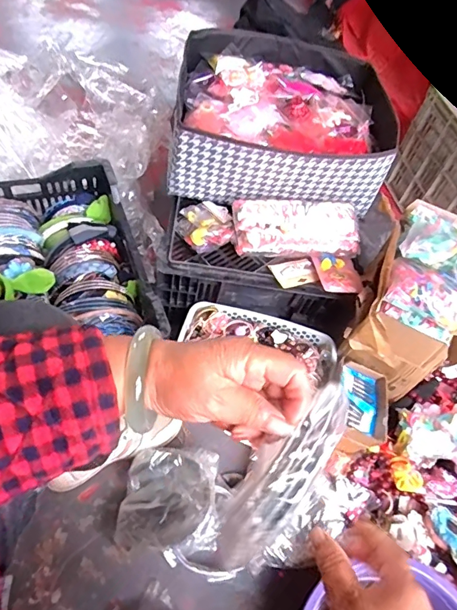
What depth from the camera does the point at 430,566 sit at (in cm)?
73.0

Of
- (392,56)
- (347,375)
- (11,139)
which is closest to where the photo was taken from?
(347,375)

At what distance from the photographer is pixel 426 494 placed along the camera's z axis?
81.3 cm

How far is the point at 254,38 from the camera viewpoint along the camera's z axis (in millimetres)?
945

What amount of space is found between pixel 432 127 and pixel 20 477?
1198 mm

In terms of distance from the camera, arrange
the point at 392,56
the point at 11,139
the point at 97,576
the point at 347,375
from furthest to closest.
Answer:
1. the point at 392,56
2. the point at 11,139
3. the point at 347,375
4. the point at 97,576

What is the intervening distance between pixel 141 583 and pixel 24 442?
1.743 ft

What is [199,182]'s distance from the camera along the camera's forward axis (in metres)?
0.840

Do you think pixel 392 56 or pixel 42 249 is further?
pixel 392 56

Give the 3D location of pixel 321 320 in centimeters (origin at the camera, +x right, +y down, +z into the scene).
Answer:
(18.7, 3.0, 89.4)

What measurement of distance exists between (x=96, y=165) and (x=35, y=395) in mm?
660

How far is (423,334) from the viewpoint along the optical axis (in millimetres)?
722

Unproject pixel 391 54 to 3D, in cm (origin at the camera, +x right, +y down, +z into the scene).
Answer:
(61.8, -94.8, 168.9)

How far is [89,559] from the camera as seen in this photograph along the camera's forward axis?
692mm

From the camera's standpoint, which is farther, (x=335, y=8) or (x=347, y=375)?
(x=335, y=8)

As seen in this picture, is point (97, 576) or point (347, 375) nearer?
point (97, 576)

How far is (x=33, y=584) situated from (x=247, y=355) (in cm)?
61.5

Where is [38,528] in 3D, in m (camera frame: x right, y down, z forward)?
(-0.302, 0.354, 0.706)

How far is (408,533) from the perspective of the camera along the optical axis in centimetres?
73.8

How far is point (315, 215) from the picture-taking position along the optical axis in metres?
0.817

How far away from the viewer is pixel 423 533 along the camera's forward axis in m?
0.748

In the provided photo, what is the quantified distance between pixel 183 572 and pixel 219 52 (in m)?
0.980

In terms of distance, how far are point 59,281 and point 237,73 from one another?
0.515 meters
